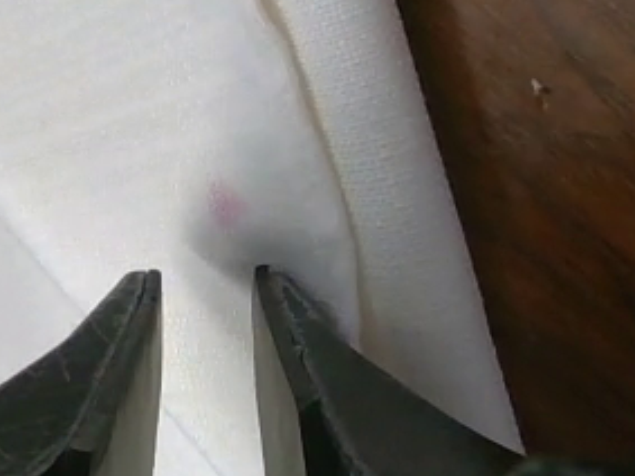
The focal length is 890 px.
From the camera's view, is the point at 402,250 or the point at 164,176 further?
the point at 164,176

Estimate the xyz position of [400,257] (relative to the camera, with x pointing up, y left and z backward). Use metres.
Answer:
(-0.002, -0.011, -0.124)

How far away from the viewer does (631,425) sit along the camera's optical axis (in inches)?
4.53

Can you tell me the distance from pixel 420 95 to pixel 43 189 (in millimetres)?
112

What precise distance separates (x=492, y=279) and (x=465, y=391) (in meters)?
0.02

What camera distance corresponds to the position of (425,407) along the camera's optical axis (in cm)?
9.0

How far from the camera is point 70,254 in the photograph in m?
0.20

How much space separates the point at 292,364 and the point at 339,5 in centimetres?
4.6

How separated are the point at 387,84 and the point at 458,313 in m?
0.03

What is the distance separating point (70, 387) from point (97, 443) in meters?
0.01

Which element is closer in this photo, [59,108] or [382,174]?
[382,174]

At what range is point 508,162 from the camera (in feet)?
0.36

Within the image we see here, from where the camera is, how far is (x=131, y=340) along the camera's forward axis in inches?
4.27

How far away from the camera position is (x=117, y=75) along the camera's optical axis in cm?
15.9

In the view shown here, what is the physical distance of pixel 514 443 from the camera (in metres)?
0.13

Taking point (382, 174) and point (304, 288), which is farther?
point (304, 288)

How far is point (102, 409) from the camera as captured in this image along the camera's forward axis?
0.09m

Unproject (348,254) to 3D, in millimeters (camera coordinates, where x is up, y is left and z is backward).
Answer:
(-2, -4, -132)

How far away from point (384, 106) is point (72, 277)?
11.3 cm

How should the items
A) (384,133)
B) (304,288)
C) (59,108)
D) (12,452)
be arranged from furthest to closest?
(59,108)
(304,288)
(384,133)
(12,452)

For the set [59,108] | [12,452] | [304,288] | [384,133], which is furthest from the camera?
[59,108]

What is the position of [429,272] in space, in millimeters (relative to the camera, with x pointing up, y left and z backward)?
(-5, -15, -122)

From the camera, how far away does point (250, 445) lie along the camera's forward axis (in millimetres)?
175
